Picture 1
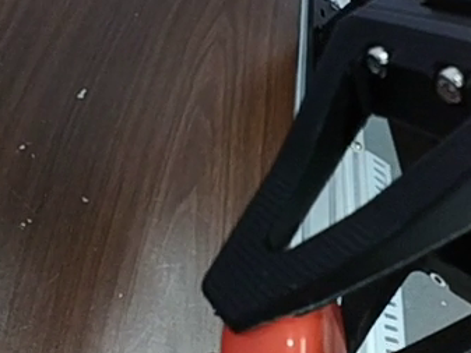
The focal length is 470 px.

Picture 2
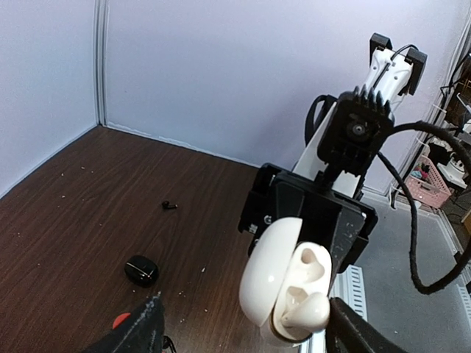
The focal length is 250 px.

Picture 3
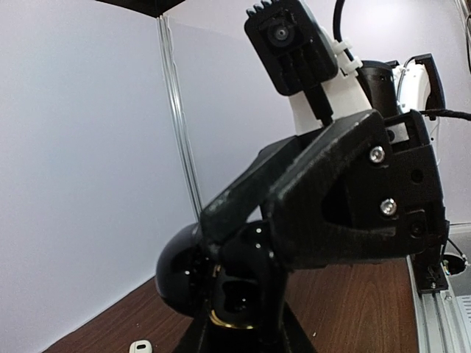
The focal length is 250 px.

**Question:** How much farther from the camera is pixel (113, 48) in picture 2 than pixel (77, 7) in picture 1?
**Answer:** 29.6cm

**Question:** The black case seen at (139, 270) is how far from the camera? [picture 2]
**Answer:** ~35.5cm

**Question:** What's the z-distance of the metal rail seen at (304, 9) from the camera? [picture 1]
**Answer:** ~53.9cm

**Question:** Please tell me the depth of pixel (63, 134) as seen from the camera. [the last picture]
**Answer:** ~52.7cm

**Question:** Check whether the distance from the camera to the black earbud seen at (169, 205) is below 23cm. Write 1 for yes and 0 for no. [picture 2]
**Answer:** 0

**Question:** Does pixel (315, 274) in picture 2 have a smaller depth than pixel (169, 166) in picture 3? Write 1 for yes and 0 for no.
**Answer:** 1

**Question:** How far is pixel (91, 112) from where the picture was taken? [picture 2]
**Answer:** ~71.7cm

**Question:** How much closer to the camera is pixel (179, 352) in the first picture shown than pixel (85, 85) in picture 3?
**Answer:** 31.3cm

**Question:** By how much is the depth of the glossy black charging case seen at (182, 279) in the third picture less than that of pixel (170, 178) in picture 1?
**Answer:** 25.3cm

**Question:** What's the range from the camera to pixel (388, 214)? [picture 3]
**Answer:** ~8.5cm

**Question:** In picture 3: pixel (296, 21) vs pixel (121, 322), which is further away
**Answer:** pixel (121, 322)

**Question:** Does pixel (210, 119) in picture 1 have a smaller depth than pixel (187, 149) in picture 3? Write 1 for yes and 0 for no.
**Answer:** 1

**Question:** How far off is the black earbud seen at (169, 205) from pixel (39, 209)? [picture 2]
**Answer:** ~30.3cm

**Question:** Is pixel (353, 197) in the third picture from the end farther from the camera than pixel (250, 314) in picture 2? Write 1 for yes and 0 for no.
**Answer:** 1

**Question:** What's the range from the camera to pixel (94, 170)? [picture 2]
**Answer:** ~55.2cm

